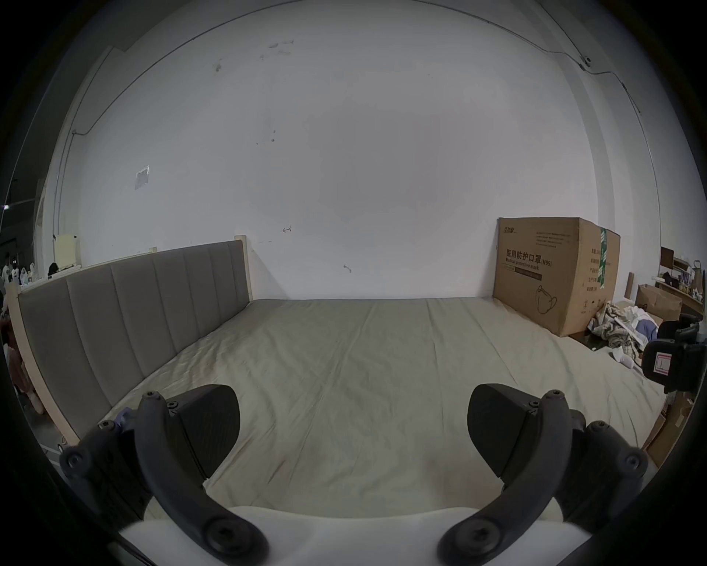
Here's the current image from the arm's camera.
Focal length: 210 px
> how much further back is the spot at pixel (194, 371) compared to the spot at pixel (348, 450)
17.0 centimeters
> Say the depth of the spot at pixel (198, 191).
104.1 centimeters
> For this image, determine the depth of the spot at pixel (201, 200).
105.6 centimeters
